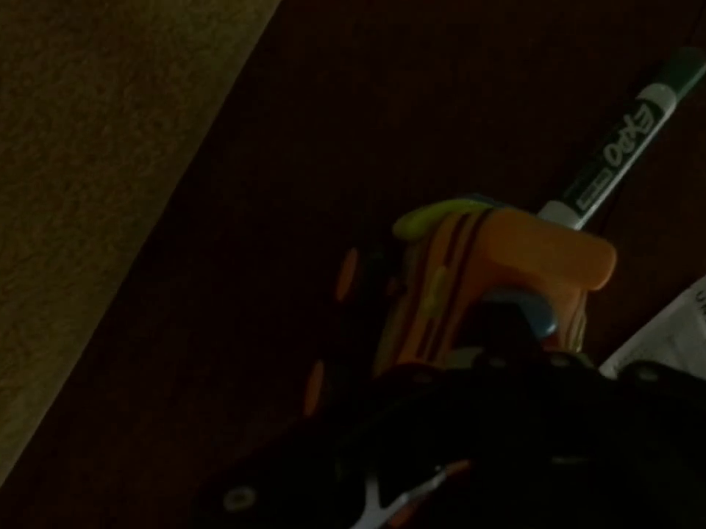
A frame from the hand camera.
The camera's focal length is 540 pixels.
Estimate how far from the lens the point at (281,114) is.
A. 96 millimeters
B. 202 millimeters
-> B
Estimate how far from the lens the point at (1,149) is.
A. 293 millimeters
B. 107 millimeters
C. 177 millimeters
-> C
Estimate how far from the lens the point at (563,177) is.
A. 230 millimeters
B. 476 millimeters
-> A
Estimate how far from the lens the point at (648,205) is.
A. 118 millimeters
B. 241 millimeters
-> B
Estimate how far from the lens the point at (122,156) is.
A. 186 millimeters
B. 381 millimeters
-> A
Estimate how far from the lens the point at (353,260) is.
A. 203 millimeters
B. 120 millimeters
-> A
